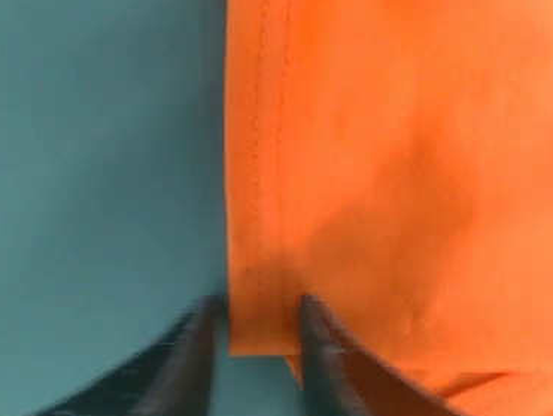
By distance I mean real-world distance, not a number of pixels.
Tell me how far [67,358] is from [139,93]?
6.9cm

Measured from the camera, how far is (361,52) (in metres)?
0.136

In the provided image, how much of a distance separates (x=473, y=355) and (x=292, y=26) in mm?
90

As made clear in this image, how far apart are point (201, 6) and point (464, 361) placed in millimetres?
107

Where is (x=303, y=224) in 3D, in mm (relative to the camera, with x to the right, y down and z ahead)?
(6, 4, 141)

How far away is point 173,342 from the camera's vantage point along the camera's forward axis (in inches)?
4.24

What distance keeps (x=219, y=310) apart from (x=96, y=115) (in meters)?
0.058

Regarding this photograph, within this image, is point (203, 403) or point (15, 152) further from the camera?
point (15, 152)

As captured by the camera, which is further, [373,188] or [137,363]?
[373,188]

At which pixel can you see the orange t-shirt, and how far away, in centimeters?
[464, 90], 14.0 centimeters

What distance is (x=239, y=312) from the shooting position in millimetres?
145

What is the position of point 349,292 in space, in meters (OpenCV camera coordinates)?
(0.018, 0.021, 0.142)

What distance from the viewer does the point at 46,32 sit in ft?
0.438

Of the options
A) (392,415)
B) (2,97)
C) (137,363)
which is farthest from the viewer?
(2,97)

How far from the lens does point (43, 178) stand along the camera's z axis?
0.138m

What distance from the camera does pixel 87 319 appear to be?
0.479ft

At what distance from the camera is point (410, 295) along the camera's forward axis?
141 mm

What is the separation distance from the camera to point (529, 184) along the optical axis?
0.467 ft
